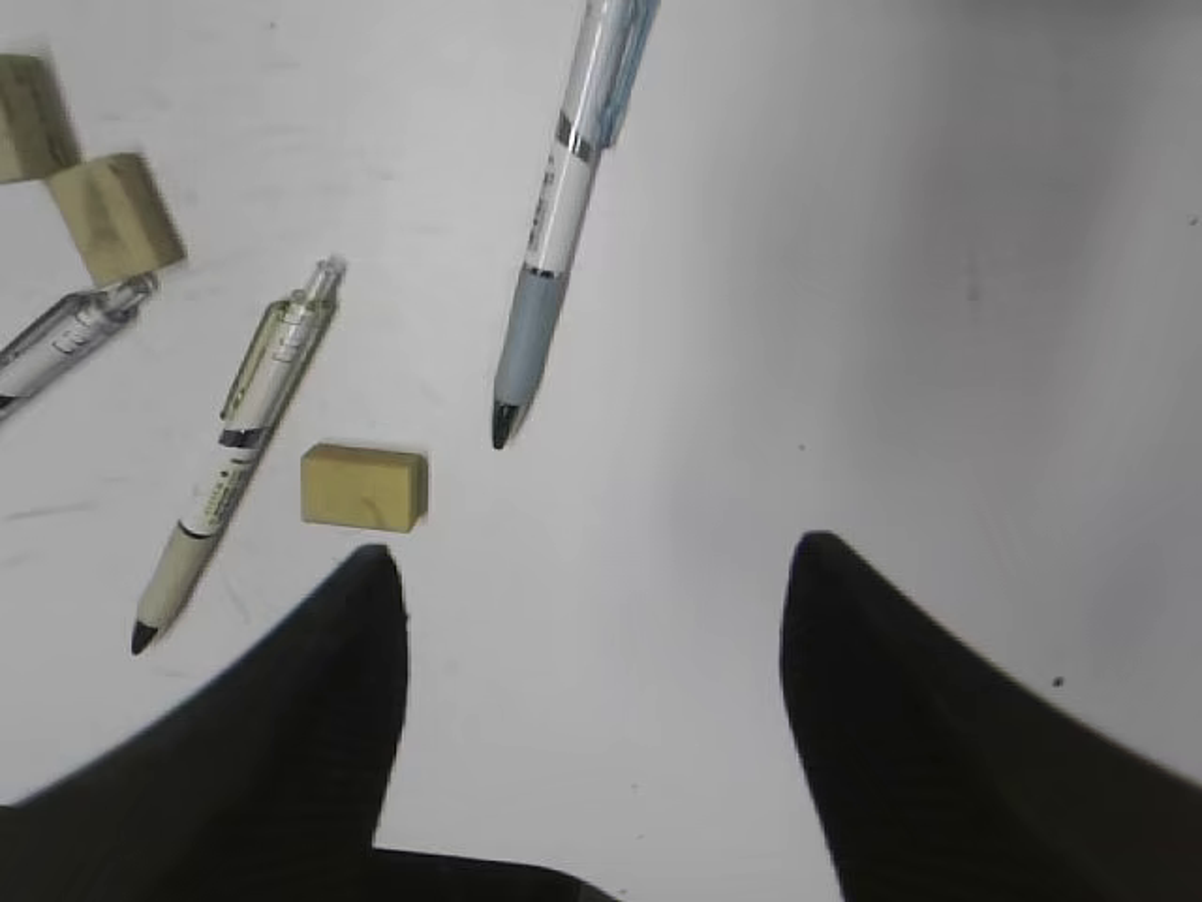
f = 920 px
the lone eraser measured width = 24 millimeters
true length of the lone eraser = 36 millimeters
the lone eraser z distance from camera = 265 millimeters
